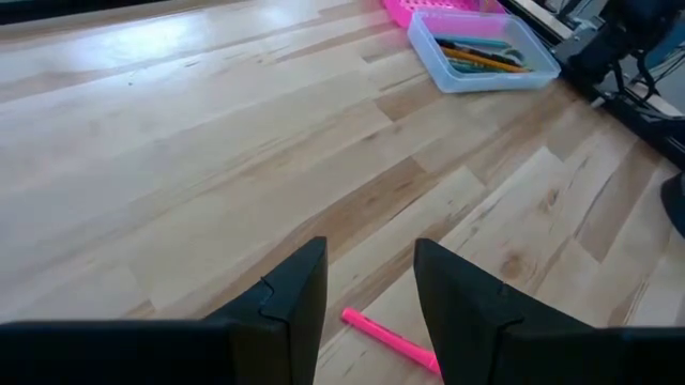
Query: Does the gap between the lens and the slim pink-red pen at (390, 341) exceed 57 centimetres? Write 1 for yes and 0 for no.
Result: 0
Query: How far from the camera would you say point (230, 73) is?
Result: 36.9 centimetres
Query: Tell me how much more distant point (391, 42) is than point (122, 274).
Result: 24.9 centimetres
